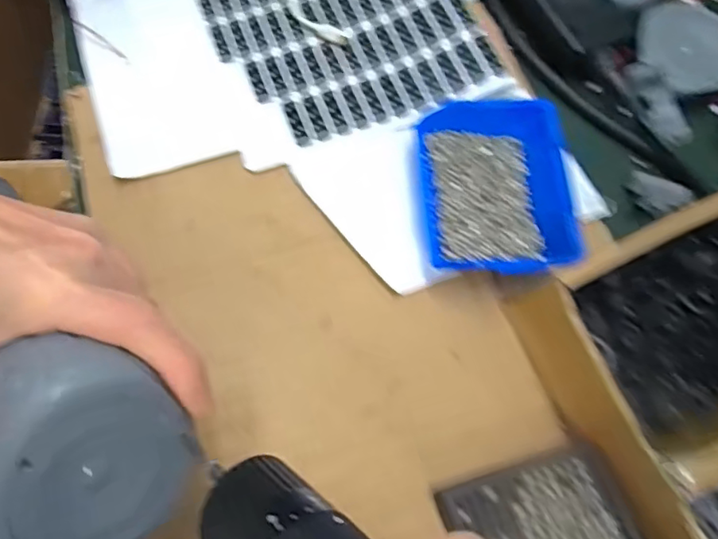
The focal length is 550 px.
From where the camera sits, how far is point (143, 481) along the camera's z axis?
0.209 m

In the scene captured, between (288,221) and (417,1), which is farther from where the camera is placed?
(417,1)

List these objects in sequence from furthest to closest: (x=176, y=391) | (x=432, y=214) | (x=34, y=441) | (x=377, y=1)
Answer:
(x=377, y=1) > (x=432, y=214) > (x=176, y=391) > (x=34, y=441)

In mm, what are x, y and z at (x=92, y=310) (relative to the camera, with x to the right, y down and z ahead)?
(-96, 15, 190)

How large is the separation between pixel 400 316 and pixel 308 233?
0.078 metres

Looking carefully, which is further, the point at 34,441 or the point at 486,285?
the point at 486,285

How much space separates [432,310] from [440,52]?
18.8 cm

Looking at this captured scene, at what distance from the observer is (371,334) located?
1.165 ft

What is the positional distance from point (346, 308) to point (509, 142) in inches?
6.27

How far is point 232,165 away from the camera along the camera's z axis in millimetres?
366

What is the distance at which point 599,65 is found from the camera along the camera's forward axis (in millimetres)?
416

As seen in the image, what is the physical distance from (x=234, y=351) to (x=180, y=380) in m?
0.143

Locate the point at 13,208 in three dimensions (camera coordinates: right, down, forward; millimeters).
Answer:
(-145, -25, 211)

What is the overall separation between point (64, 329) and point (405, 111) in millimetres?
282

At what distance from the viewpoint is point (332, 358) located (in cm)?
34.8

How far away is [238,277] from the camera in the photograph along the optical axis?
351mm

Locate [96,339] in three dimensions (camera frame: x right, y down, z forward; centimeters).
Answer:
(-9.5, 2.5, 19.2)

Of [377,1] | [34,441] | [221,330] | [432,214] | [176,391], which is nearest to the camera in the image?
[34,441]

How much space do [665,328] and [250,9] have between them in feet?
1.142

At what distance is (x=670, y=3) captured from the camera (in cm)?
44.0

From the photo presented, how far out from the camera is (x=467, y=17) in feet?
1.347

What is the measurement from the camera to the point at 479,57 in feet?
1.315

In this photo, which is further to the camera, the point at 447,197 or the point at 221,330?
the point at 447,197
